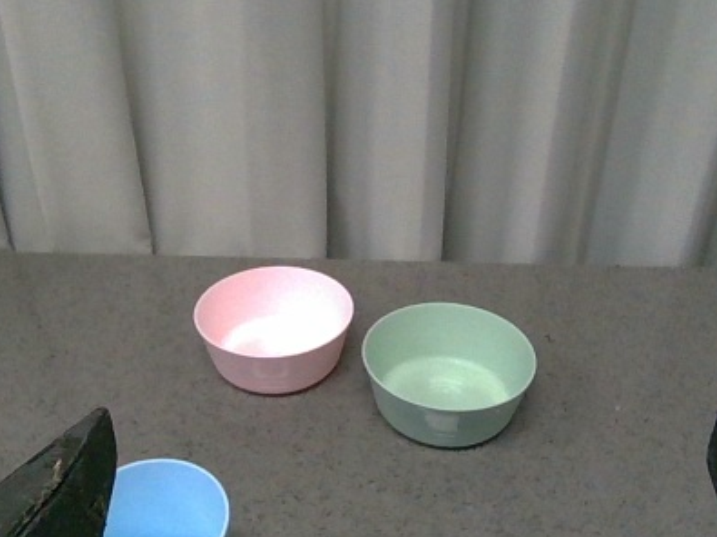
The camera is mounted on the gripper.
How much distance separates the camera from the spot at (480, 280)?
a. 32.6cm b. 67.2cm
b
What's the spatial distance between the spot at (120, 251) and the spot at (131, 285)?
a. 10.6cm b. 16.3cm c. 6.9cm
c
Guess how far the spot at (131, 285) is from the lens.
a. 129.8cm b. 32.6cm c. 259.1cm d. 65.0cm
d
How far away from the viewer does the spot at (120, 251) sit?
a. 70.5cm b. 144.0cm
a
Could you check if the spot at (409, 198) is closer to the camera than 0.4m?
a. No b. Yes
a
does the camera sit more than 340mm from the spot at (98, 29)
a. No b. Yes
b
